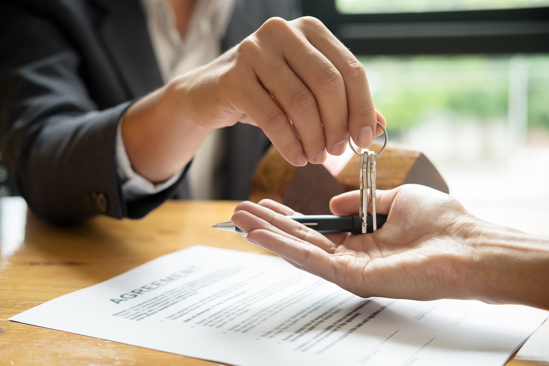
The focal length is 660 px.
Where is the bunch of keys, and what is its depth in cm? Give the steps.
Location: (368, 182)
Edge pixels: (365, 233), (378, 122)
Size in the image = √((378 - 365)² + (233 - 122)²) = 112 px
Real size ≈ 7.9 cm
Distance = focal length × real size / size in the image = 660 × 7.9 / 112 = 46.6 cm
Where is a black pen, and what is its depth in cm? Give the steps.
Location: (324, 224)
Edge pixels: (213, 225), (386, 219)
Size in the image = √((386 - 213)² + (225 - 219)²) = 173 px
Real size ≈ 12.2 cm
Distance = focal length × real size / size in the image = 660 × 12.2 / 173 = 46.5 cm
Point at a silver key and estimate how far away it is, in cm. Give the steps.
Location: (364, 188)
Edge pixels: (363, 233), (364, 148)
Size in the image = √((364 - 363)² + (233 - 148)²) = 85 px
Real size ≈ 6.0 cm
Distance = focal length × real size / size in the image = 660 × 6.0 / 85 = 46.6 cm
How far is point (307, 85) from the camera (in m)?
0.441
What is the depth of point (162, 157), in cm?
58.1
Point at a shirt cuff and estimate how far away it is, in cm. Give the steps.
Location: (134, 178)
Edge pixels: (116, 130), (152, 194)
Size in the image = √((152 - 116)² + (194 - 130)²) = 73 px
Real size ≈ 6.6 cm
Distance = focal length × real size / size in the image = 660 × 6.6 / 73 = 59.7 cm
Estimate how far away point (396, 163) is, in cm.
55.3
